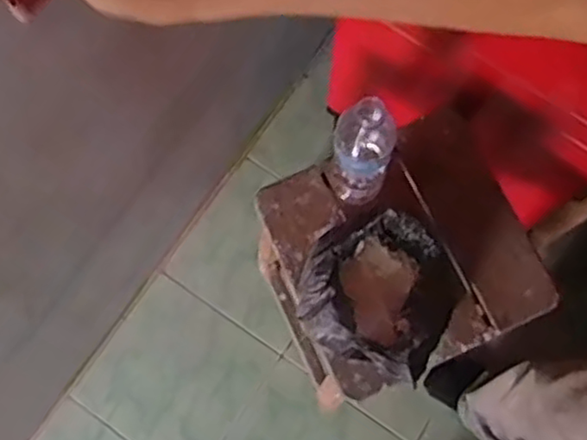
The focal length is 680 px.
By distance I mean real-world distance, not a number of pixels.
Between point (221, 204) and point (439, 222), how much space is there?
0.633 metres

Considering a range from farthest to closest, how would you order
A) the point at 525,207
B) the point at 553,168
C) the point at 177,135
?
the point at 177,135
the point at 525,207
the point at 553,168

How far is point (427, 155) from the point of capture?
2.898 ft

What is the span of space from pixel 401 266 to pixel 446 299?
0.210 feet

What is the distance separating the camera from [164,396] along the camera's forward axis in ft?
4.350

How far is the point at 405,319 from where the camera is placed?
779 mm

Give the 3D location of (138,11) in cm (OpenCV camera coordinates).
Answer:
(-10.2, -13.7, 44.3)

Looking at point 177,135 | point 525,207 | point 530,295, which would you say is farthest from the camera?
point 177,135

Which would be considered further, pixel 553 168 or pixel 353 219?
pixel 553 168

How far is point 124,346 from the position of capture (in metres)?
1.344

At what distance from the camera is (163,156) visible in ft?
4.006

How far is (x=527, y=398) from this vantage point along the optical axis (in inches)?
34.56

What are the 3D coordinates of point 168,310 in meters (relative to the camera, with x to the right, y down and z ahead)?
(-0.252, 0.182, 1.361)

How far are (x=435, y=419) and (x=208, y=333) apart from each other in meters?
0.466

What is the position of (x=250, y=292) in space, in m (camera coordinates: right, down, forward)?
(-0.088, 0.150, 1.388)

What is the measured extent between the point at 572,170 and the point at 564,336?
0.478 m

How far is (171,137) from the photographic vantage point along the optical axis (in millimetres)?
1202

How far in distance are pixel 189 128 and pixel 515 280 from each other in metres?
0.636

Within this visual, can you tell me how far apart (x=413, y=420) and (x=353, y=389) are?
520 millimetres

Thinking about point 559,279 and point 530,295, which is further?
point 559,279

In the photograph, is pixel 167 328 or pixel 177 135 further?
pixel 167 328

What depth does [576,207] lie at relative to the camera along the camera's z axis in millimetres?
1065

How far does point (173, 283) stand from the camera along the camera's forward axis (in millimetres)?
1368
